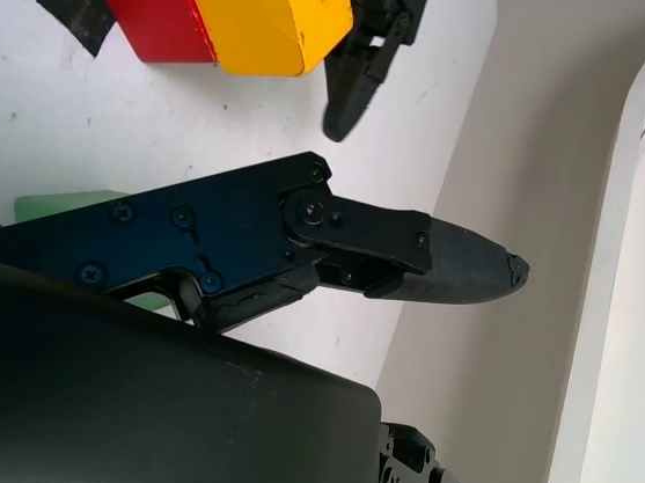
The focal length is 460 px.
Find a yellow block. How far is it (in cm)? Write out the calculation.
Pixel: (261, 36)
Edges: (211, 37), (343, 37)
Apparent size = 343 - 211 = 132 px
Actual size ~ 5.8 cm
Depth = focal length * actual size / apparent size = 460 * 5.8 / 132 = 20.2 cm
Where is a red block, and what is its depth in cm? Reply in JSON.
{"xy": [163, 28], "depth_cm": 20.3}
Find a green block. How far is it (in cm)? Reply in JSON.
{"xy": [29, 207], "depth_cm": 18.6}
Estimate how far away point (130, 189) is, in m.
0.237
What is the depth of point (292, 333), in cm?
43.3
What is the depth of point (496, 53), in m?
0.851
